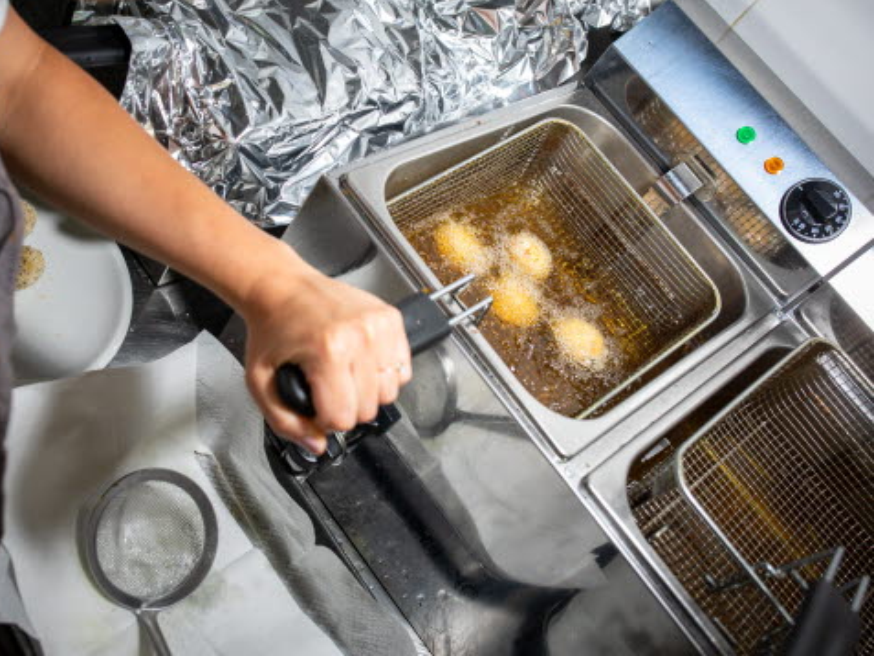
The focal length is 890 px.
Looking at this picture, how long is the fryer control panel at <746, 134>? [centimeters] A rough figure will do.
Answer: 26 cm
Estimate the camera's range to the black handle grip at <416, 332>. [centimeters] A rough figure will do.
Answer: 55 cm
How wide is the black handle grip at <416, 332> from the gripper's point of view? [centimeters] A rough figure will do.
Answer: 3 cm
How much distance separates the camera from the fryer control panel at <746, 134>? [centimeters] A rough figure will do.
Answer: 74 cm
